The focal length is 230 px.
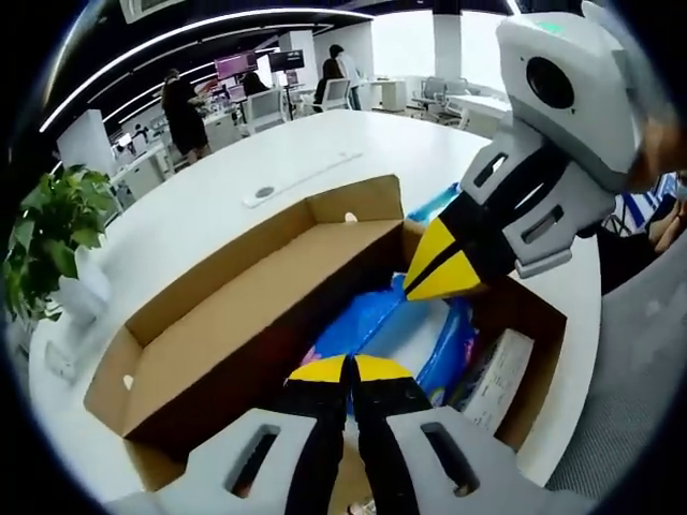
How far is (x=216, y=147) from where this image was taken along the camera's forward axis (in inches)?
88.59

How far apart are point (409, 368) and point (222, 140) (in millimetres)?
3104

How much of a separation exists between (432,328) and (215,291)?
0.23 metres

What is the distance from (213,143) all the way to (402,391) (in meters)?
3.10

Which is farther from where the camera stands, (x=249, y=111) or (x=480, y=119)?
(x=480, y=119)

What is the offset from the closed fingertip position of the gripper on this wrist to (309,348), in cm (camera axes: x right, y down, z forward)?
(-2.8, 1.7, 2.9)

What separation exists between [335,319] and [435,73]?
5.42m

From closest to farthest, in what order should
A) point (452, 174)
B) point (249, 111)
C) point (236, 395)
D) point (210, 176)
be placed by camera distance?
1. point (236, 395)
2. point (452, 174)
3. point (210, 176)
4. point (249, 111)

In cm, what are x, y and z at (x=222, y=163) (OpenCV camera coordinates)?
(-41.6, -29.6, 60.4)

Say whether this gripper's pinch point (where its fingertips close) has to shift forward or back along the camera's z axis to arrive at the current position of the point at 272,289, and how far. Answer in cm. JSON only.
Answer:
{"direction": "forward", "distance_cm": 4.1}

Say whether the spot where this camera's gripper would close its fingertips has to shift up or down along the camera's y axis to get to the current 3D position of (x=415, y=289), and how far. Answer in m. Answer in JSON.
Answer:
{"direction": "up", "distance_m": 0.031}

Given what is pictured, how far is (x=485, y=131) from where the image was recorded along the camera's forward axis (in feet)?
6.99

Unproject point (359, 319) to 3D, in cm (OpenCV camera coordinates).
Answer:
(0.5, 4.0, 13.9)

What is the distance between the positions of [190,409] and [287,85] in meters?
4.00

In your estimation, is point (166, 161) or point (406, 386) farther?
point (166, 161)

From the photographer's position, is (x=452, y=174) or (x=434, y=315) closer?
(x=434, y=315)

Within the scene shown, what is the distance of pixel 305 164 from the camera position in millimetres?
486

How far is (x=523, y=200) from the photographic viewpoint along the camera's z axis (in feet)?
0.32

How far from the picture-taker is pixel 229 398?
11.5 cm

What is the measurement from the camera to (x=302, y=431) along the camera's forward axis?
0.05 meters

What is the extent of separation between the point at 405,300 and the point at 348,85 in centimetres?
314.6

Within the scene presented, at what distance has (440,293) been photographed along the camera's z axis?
0.11 metres

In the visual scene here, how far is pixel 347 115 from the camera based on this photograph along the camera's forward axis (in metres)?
0.86

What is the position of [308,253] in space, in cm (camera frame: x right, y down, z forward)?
(-3.9, -0.2, 20.2)

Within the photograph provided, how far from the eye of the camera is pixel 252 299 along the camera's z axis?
0.16 meters

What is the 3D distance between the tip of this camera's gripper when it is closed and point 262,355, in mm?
55

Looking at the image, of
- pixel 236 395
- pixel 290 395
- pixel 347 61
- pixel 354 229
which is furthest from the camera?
pixel 347 61
